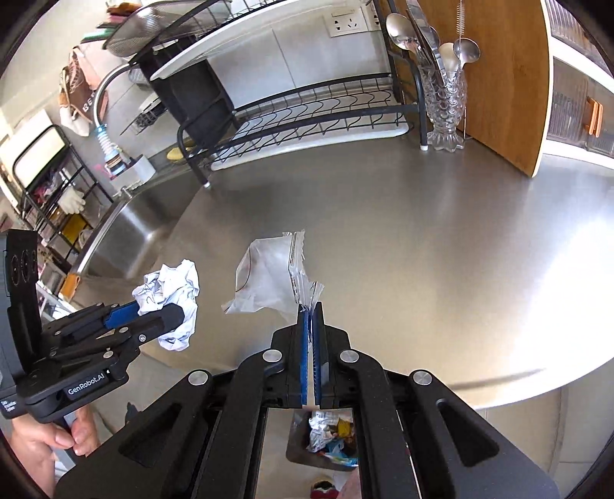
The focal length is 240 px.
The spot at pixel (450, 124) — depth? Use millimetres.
259 millimetres
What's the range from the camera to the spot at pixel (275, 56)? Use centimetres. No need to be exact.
40 centimetres
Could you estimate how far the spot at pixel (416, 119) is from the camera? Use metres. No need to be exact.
0.31 metres
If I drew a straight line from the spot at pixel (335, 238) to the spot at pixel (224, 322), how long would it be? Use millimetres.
148 millimetres
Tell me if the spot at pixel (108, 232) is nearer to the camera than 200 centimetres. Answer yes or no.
yes
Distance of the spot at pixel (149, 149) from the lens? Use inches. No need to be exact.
26 inches
